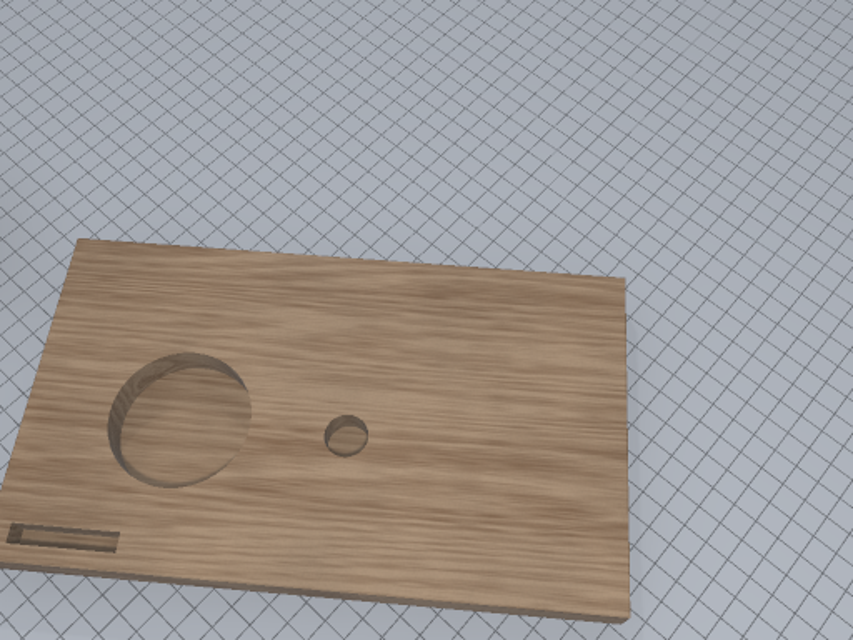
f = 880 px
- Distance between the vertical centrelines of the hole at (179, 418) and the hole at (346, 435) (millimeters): 57 mm
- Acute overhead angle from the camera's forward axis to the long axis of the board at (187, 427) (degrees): 84°
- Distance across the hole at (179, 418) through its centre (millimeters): 48 mm
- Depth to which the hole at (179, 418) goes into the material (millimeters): 14 mm
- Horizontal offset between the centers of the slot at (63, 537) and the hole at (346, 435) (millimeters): 95 mm
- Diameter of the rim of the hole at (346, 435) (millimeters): 15 mm
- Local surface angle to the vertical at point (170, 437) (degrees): 90°
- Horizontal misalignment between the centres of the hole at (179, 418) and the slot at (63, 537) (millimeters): 51 mm
